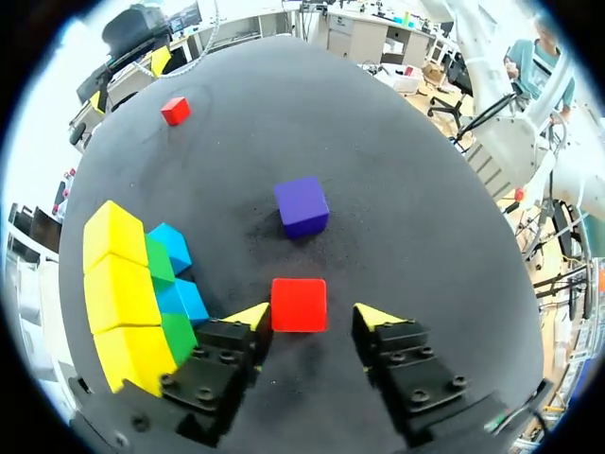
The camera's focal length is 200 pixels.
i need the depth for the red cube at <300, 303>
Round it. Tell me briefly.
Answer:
The depth is 10 cm.
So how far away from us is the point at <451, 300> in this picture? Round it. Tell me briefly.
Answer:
13 cm or so.
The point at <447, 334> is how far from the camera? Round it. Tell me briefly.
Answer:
Depth: 12 cm.
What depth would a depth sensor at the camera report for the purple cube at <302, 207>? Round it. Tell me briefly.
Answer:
12 cm from the camera.
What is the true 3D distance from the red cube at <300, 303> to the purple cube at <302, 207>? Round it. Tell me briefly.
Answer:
That's roughly 6 cm.
